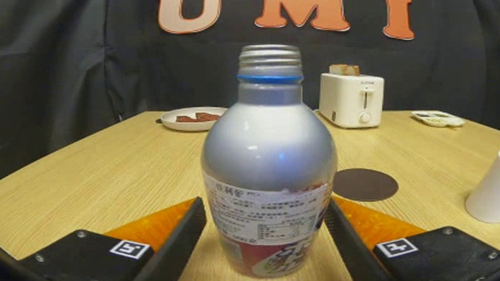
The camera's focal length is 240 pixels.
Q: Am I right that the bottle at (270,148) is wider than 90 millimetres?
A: no
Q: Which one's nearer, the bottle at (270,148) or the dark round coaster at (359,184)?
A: The bottle is in front.
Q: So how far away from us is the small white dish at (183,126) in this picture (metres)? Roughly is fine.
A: The small white dish at (183,126) sits about 0.51 metres away.
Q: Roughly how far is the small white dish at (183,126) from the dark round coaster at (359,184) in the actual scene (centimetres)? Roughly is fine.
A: About 39 centimetres apart.
